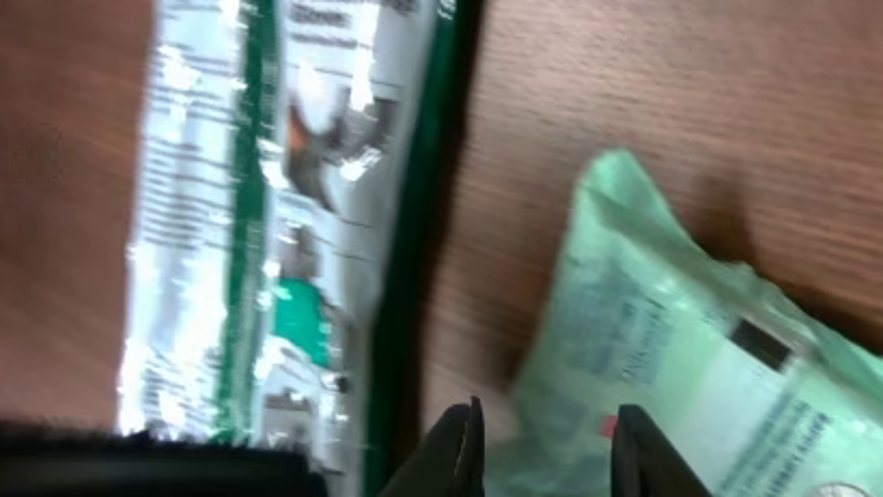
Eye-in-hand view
The pale green packet lies to the gripper's right.
